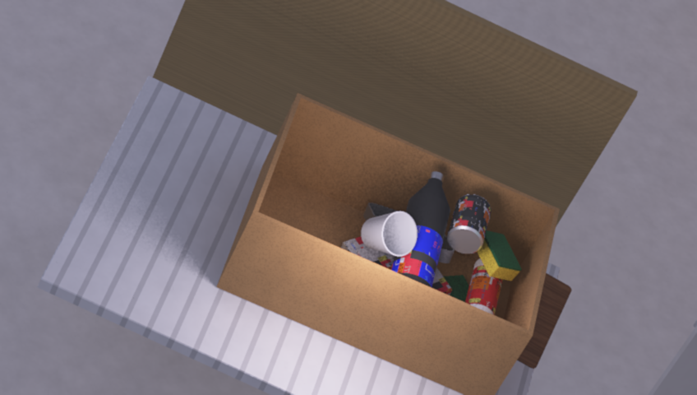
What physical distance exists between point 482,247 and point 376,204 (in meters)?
0.245

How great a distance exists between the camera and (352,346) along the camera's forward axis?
4.651 meters

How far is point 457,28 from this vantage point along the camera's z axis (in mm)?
5176

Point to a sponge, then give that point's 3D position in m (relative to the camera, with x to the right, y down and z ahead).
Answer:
(498, 257), at (0.308, 0.123, 4.753)

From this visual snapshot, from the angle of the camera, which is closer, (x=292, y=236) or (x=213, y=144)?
(x=292, y=236)

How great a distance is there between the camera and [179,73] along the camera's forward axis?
544.1 cm

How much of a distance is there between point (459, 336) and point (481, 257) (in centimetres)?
26.1

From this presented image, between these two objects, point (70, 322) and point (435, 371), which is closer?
point (435, 371)

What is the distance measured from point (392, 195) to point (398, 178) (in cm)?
4.8

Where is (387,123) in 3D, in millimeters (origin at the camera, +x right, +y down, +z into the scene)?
(91, -173, 5385)

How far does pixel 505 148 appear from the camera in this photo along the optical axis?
17.551 ft

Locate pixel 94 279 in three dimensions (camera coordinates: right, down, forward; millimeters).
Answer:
(-496, 160, 4522)

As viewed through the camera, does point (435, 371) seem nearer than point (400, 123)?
Yes

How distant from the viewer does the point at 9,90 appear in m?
6.034

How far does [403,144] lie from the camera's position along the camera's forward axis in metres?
4.804

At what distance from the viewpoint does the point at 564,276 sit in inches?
249.06

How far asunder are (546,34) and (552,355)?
1.361 m

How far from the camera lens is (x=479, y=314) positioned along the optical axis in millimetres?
4529
